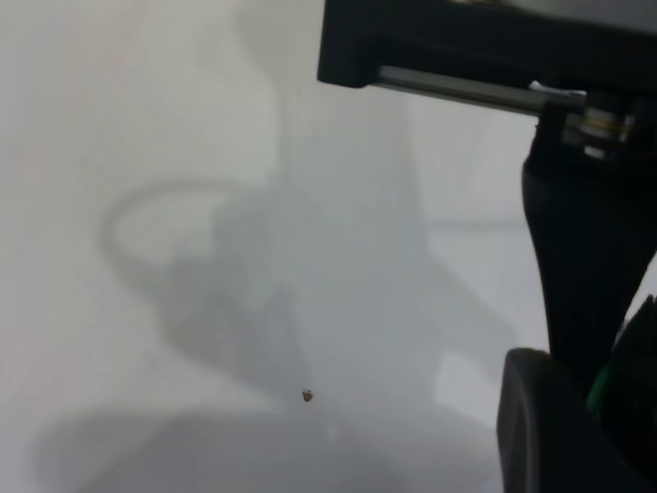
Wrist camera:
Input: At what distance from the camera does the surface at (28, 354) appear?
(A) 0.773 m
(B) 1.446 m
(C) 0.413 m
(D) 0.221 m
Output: D
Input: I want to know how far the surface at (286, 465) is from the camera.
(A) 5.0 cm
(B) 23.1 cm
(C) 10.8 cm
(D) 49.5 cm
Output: B
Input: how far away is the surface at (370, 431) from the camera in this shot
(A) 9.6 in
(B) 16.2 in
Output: A
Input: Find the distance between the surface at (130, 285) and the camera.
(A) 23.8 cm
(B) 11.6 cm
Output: A
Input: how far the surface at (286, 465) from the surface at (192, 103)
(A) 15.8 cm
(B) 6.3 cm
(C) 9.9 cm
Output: A
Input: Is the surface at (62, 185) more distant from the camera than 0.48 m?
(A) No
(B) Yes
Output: A
